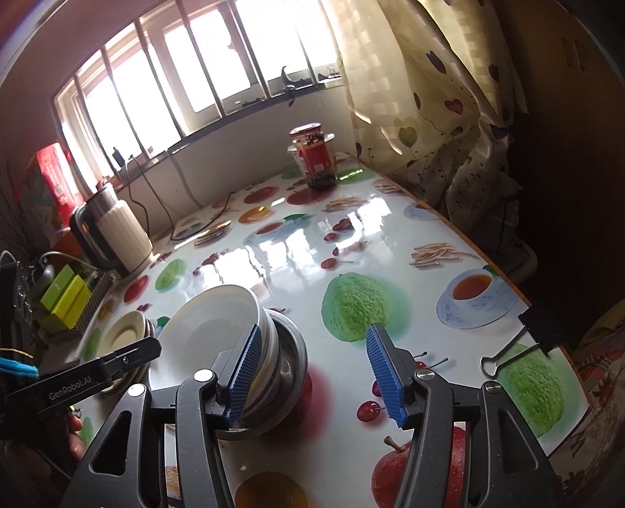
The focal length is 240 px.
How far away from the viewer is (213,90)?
1.646 feet

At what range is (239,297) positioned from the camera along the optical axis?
17.3cm

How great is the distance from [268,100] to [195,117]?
24.6 cm

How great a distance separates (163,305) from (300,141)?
388 millimetres

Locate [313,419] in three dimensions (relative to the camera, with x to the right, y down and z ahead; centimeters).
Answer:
(0.1, 12.7, 16.8)

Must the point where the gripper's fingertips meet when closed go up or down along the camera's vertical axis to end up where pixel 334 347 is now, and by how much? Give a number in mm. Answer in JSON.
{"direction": "down", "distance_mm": 41}

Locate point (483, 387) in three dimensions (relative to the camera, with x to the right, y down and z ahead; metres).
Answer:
(0.060, 0.043, 0.060)

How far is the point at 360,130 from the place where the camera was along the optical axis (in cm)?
54.5

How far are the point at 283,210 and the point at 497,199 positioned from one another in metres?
0.597

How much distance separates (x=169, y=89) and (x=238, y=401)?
0.843 m

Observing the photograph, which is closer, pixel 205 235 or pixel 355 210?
pixel 355 210

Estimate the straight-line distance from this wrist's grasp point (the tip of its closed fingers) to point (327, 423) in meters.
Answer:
0.097

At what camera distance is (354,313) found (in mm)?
237

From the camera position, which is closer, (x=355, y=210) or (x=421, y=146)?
(x=355, y=210)

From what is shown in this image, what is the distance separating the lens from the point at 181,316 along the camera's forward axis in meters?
0.182

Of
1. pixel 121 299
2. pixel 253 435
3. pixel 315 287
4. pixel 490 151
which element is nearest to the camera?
pixel 253 435

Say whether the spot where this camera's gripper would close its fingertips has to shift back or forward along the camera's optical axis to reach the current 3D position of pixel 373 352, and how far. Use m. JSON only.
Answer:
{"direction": "back", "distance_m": 0.028}

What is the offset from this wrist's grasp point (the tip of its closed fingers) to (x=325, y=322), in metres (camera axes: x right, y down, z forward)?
(0.012, 0.023, 0.111)

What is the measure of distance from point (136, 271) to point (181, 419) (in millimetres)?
587

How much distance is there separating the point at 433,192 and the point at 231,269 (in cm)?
47.0

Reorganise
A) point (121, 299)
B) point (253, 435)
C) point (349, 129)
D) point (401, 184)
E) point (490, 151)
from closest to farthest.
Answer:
point (253, 435) → point (490, 151) → point (121, 299) → point (401, 184) → point (349, 129)

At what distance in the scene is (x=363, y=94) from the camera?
46.9 centimetres

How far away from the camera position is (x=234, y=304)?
0.571ft

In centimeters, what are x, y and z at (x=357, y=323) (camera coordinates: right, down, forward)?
(4.4, 5.7, 22.7)

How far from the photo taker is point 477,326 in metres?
0.176

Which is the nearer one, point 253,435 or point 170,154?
point 253,435

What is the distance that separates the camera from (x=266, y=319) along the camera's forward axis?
0.489ft
